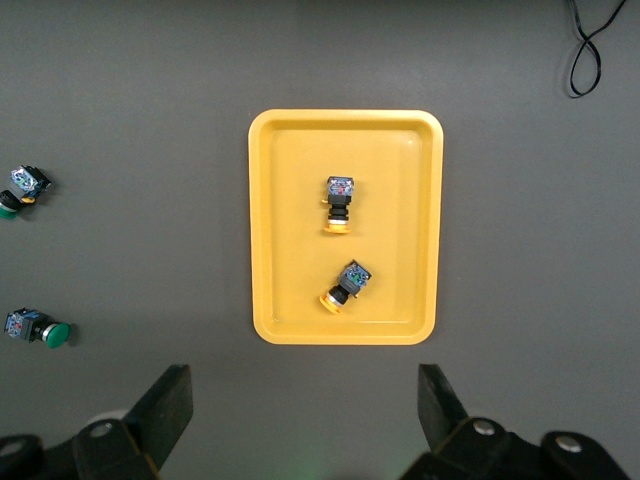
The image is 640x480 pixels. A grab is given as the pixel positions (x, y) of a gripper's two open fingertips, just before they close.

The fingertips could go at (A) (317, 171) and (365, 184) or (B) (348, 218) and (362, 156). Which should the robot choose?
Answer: A

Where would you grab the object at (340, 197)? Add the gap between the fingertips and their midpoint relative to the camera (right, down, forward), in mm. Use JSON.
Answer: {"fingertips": [[321, 203], [356, 204]], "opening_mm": 51, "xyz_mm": [23, -54, 558]}

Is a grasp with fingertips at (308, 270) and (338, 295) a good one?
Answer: No

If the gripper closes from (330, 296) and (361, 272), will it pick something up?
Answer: No

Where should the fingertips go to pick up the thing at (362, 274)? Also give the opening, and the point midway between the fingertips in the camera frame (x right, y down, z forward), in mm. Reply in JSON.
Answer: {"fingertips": [[330, 272], [359, 296]], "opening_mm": 56, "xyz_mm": [34, 64, 576]}

